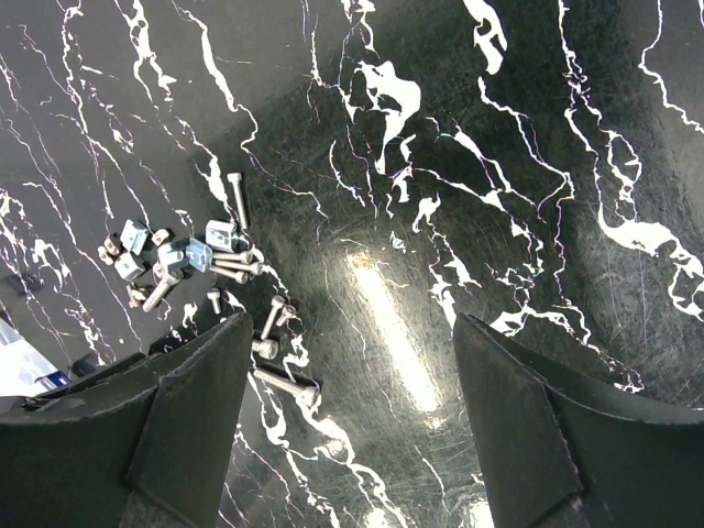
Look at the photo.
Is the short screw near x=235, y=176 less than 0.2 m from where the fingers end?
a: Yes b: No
a: Yes
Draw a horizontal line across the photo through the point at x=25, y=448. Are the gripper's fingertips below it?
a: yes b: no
b: no
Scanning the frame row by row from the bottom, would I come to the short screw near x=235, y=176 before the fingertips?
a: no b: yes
a: no
